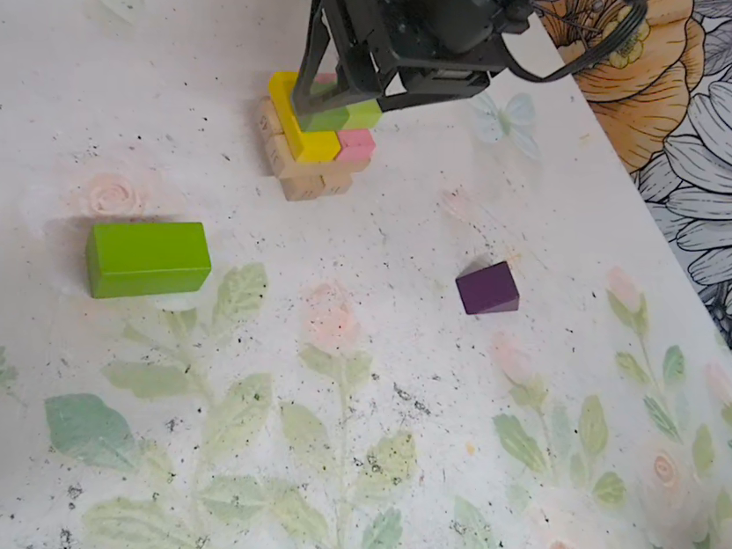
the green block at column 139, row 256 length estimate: 0.063 m.
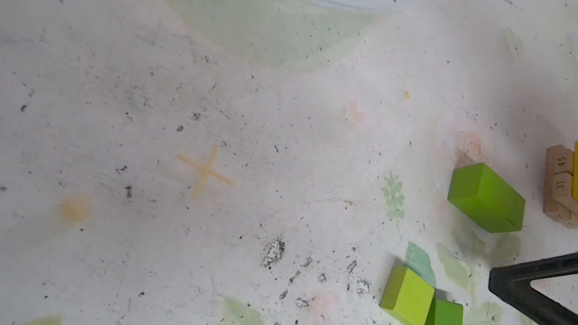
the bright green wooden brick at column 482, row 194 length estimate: 0.071 m.
